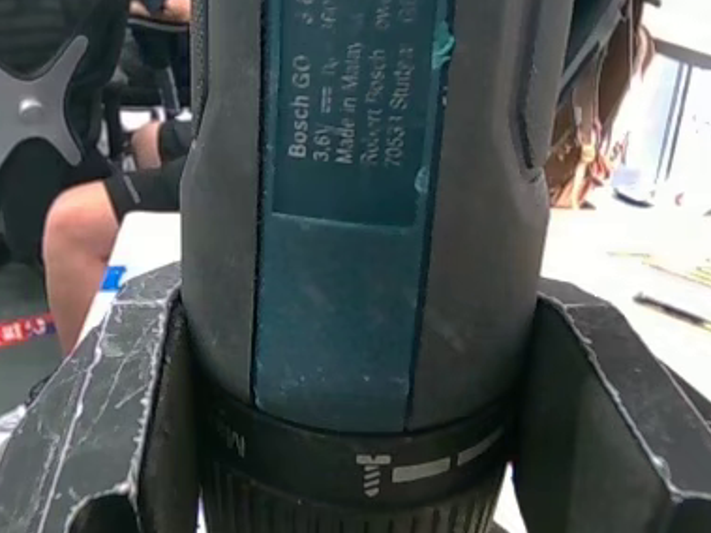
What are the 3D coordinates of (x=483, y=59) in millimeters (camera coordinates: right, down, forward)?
(11, -17, 61)

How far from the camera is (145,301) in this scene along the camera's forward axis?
76 mm

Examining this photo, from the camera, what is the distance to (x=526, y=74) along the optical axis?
0.064 m

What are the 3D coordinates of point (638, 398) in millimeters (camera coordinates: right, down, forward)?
(24, 11, 67)

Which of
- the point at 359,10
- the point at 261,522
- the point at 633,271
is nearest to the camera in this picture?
the point at 359,10

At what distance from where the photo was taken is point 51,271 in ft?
4.129

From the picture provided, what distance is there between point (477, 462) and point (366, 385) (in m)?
0.017

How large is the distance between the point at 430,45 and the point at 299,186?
0.016 meters

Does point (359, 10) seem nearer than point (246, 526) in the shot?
Yes

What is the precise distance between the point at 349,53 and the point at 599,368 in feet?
0.119

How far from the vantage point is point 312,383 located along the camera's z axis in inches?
2.81

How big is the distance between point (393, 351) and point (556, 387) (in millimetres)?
18

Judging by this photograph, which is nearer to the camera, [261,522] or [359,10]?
[359,10]

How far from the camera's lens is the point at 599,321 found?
0.076 metres

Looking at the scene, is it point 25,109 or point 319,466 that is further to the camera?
point 25,109

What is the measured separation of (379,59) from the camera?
0.198ft

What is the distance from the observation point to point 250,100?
6.2cm

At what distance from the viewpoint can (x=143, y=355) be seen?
6.7 centimetres

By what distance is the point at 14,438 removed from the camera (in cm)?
6.1

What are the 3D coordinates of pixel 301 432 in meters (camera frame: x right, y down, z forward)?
(-0.005, 0.016, 0.074)

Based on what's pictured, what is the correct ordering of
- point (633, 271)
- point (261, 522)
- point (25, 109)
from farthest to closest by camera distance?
1. point (25, 109)
2. point (633, 271)
3. point (261, 522)

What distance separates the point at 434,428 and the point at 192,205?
3.2 cm

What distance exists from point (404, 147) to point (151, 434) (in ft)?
0.105
